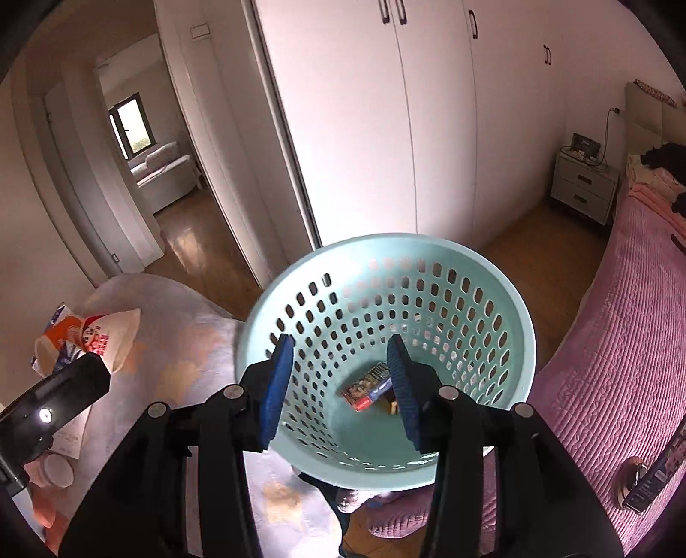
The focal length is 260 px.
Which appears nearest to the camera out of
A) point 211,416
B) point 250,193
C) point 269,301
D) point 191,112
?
point 211,416

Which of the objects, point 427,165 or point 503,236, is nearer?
point 427,165

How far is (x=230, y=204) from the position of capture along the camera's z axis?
1095 mm

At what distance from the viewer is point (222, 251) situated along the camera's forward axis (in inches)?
75.33

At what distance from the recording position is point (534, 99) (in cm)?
90.6

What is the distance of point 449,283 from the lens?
1.023 ft

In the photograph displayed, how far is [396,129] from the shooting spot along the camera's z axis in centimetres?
65.4

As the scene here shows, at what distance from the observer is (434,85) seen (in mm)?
623

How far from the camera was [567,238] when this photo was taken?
123.9 centimetres

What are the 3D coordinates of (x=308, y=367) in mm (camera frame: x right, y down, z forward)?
(-46, 117, 338)

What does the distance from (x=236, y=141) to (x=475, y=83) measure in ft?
3.256

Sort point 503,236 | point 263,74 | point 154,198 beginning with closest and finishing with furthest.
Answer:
point 263,74 → point 503,236 → point 154,198

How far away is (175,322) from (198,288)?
1605mm

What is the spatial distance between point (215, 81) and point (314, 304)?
1.046 metres

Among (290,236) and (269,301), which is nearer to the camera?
(269,301)

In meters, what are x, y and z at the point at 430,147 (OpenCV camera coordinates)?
(0.284, -0.428, 0.752)

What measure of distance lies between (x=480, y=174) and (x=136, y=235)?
2.656 metres

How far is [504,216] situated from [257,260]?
1.397 meters

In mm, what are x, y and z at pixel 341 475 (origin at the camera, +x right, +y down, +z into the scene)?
(-1, 130, 140)

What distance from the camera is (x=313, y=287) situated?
333mm

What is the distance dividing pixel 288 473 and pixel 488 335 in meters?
0.257

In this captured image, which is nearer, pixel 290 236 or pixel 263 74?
pixel 263 74

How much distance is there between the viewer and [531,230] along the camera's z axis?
1.366 metres
